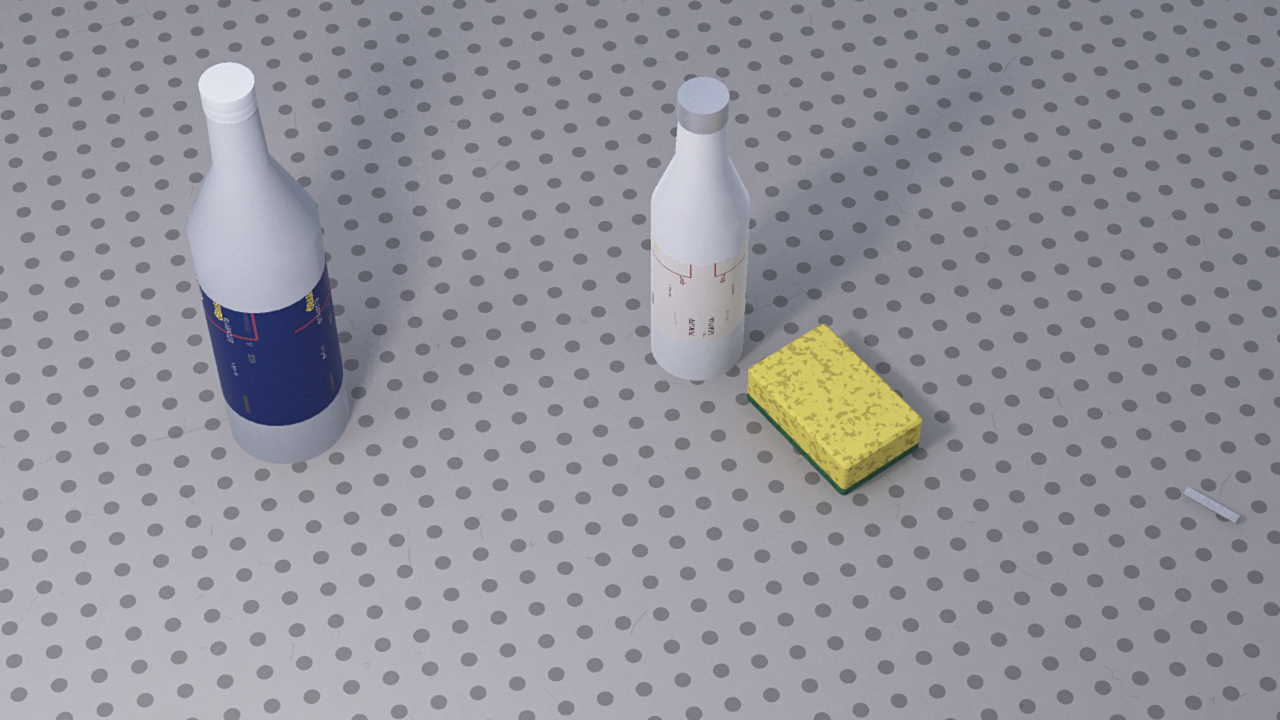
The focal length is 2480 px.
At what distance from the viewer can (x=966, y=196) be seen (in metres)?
1.693

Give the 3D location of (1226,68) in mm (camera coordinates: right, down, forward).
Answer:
(418, -208, 1768)

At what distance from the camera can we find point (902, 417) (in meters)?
1.538

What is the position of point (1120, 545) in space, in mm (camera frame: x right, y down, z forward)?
(294, 113, 1516)

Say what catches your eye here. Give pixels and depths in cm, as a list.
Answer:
- bottle [264,285]: 141.9 cm

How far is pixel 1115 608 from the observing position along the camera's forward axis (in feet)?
4.884

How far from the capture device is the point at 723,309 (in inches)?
60.82

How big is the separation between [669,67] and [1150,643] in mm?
556

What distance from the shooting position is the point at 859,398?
1.547 m

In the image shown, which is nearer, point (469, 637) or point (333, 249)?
point (469, 637)

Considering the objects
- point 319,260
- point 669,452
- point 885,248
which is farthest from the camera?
point 885,248

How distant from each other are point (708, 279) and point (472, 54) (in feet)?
1.153

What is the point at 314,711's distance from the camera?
1.446 meters

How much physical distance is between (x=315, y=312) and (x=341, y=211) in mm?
233

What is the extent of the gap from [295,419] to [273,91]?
12.95 inches

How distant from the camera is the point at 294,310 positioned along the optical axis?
144.6cm

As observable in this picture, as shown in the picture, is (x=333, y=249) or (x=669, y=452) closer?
(x=669, y=452)

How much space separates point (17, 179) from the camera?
1.704m
